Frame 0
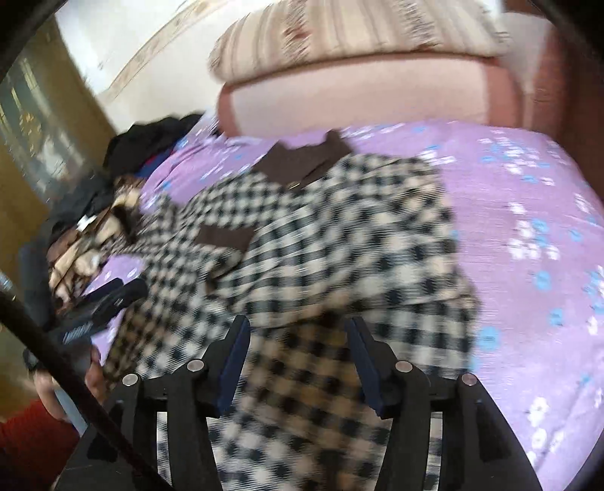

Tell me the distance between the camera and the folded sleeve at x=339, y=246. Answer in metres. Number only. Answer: 0.236
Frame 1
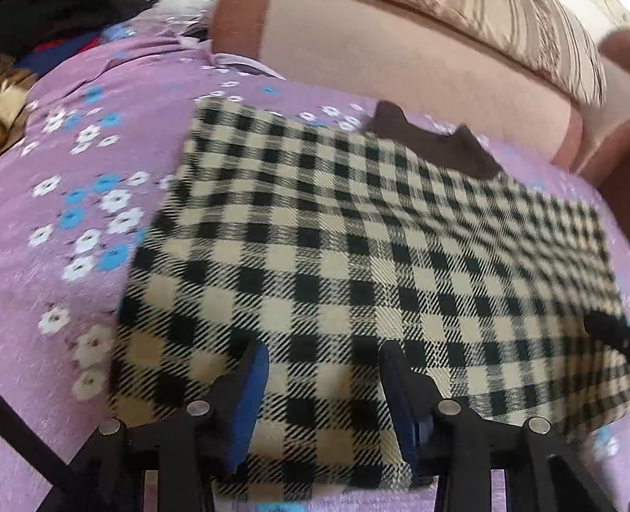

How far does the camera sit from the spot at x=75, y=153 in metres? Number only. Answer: 0.215
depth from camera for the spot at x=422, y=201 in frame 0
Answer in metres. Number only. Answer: 0.227
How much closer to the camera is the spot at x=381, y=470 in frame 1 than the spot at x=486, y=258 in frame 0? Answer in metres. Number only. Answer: 0.078
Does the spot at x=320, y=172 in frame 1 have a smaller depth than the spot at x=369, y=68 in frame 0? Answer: Yes.
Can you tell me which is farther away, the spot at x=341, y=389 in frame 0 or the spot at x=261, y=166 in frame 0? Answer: spot at x=261, y=166 in frame 0
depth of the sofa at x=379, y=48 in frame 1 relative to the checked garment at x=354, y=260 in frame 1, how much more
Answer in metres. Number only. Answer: 0.240
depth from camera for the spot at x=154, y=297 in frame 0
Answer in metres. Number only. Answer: 0.294
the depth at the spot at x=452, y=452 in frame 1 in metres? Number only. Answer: 0.058
